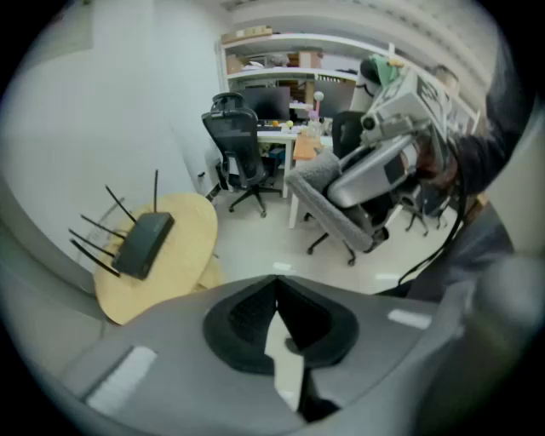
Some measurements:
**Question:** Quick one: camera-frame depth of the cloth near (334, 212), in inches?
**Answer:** 3.5 inches

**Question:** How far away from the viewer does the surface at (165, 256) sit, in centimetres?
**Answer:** 31.8 centimetres

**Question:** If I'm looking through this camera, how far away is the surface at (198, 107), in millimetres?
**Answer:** 953 millimetres

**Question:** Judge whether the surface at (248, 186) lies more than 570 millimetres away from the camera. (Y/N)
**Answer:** Y

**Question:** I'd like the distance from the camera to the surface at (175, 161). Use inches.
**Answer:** 28.8 inches

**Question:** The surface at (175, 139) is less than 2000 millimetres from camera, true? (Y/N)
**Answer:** Y

